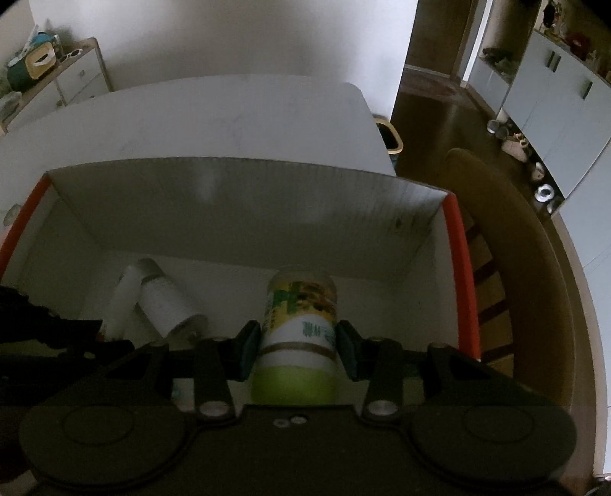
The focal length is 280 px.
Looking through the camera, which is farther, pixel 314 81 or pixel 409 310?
pixel 314 81

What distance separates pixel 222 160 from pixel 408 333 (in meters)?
0.140

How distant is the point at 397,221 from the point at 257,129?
0.230 metres

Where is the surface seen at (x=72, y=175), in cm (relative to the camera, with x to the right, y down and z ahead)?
(-15.3, -6.0, 14.2)

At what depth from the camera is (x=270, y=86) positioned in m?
0.362

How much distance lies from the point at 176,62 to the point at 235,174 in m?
1.086

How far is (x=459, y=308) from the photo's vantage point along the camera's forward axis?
0.334 ft

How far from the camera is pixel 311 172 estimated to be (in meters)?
0.134

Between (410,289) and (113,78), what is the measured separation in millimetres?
1325

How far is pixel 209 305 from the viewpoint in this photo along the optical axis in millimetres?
196

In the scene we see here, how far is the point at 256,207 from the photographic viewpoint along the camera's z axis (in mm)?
160

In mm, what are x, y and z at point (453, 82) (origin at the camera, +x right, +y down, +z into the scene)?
(1362, -1602, 1872)

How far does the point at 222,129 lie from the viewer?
30.9cm

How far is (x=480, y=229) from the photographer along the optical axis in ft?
0.919

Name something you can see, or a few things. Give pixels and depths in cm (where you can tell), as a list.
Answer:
- cabinet (76,80)
- wooden chair (508,267): 24.8 cm
- bottle (301,305)

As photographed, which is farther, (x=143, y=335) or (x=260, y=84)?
(x=260, y=84)

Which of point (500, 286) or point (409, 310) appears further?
point (500, 286)

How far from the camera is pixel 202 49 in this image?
789 mm
